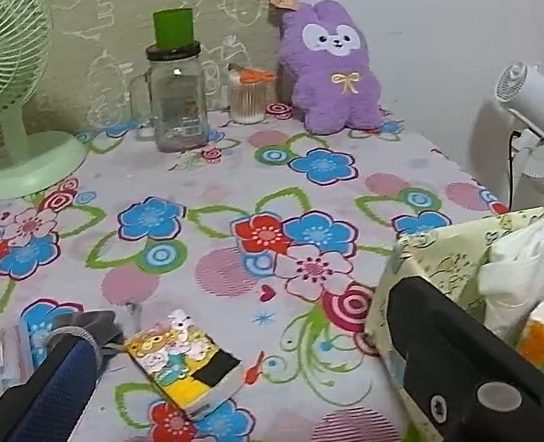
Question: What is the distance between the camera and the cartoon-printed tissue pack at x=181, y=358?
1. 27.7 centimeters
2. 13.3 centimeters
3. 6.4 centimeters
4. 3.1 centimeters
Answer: 1. 27.7 centimeters

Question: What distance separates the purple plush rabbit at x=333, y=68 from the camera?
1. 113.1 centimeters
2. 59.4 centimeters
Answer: 2. 59.4 centimeters

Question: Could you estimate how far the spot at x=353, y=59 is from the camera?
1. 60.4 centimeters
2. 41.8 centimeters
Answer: 1. 60.4 centimeters

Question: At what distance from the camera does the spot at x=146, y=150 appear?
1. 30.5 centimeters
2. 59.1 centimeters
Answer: 2. 59.1 centimeters

